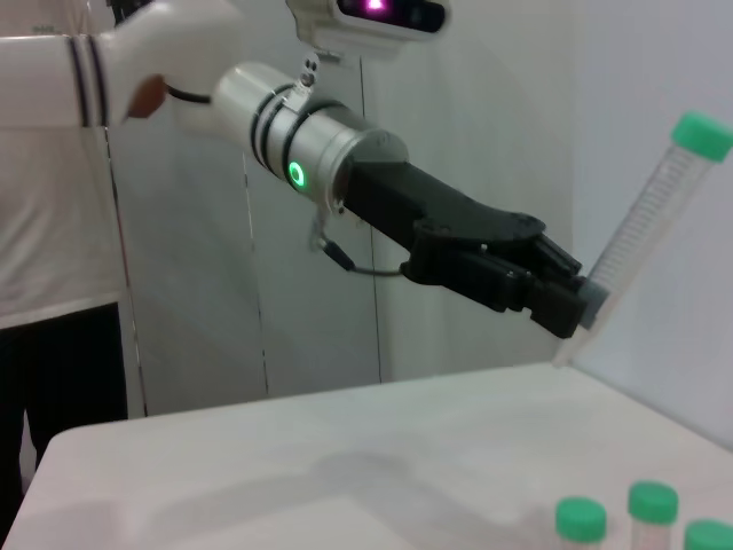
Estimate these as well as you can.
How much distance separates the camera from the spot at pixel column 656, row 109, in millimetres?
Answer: 606 mm
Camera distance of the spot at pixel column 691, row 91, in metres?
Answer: 0.56 m
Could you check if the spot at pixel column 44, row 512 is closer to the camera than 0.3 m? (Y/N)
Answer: N
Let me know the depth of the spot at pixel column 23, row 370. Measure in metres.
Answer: 0.95 m
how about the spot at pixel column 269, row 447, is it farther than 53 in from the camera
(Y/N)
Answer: N
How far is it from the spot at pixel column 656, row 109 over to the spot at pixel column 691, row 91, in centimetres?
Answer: 4 cm
